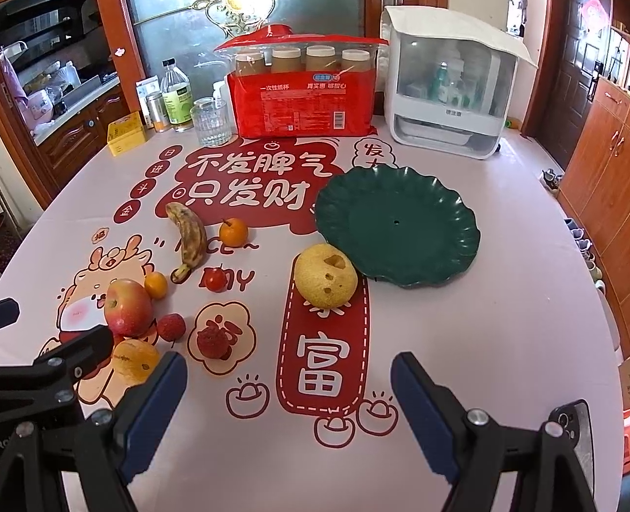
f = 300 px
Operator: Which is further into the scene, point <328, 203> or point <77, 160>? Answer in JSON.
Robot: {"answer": "point <77, 160>"}
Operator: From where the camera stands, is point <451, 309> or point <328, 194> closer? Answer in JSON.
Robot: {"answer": "point <451, 309>"}
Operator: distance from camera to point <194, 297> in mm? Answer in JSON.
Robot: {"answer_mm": 348}
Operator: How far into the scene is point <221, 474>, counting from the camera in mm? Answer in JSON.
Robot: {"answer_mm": 217}
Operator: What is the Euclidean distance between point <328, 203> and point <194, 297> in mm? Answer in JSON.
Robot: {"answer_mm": 224}
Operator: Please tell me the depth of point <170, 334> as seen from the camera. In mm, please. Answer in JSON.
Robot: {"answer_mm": 290}
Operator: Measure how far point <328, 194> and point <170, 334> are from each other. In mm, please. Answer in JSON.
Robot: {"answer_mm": 288}
